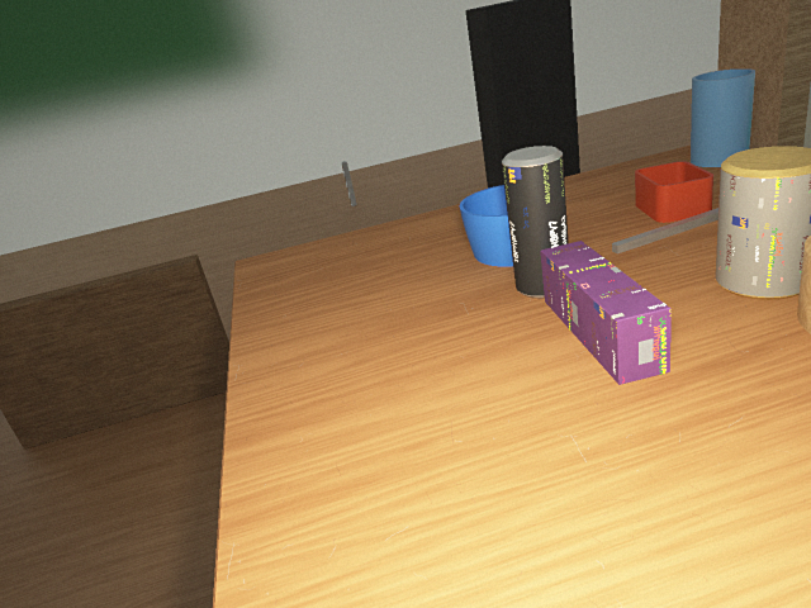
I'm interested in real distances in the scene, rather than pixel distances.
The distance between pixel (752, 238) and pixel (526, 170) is 0.19 meters.
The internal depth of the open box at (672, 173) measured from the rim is 0.04 meters.
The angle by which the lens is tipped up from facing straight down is 64°.
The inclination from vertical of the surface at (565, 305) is 0°.
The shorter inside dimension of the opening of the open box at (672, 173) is 0.06 meters.
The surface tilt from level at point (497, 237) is 82°.
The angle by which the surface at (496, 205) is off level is 83°.
